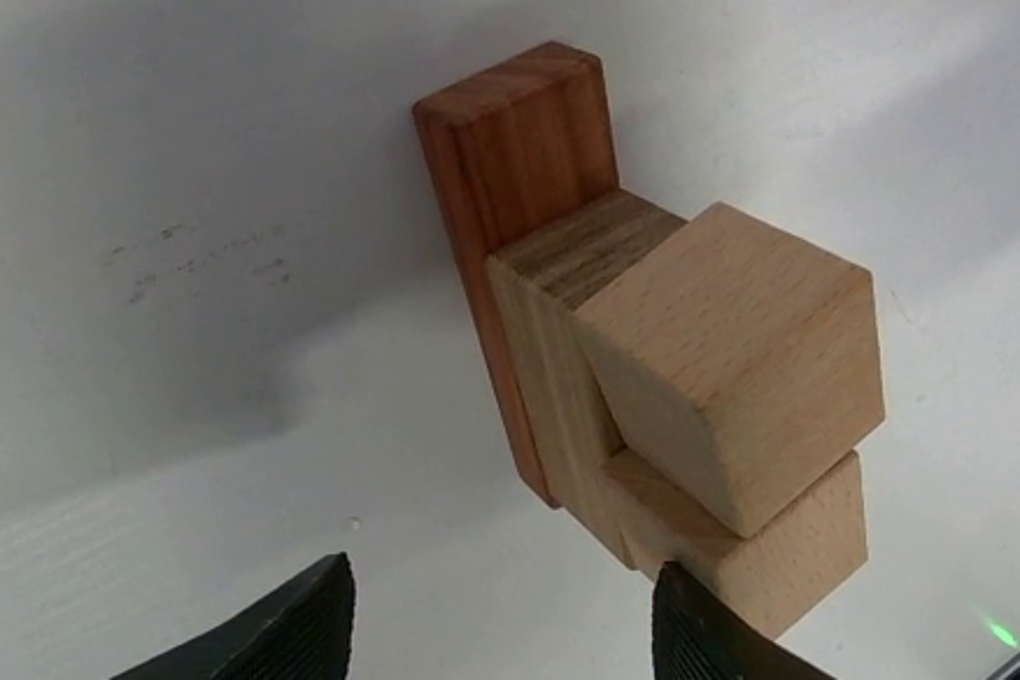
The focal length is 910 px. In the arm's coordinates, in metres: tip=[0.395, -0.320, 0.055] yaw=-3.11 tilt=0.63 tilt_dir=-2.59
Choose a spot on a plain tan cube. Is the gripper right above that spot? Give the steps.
Plain tan cube: pixel (730, 348)
Going straight down, the gripper lands at: (379, 444)
Gap right in the picture ≈ 0.021 m
Gap up in the picture ≈ 0.045 m
Picture right, in the arm's axes = (cos(yaw), sin(yaw)) = (cos(-3.11), sin(-3.11)) = (-1.000, -0.032)
Picture up, in the arm's axes = (-sin(yaw), cos(yaw)) = (0.032, -1.000)
Move = gap right × picture right + gap up × picture up = 0.021 × (-1.000, -0.032) + 0.045 × (0.032, -1.000) = (-0.020, -0.046) m
Goal = tip + move = (0.395, -0.320) + (-0.020, -0.046) = (0.375, -0.366) m
Length of the move = √((-0.020)² + (-0.046)²) = 0.050 m
Lined up (within 0.02 m)? 0.050 ≥ 0.02, so no
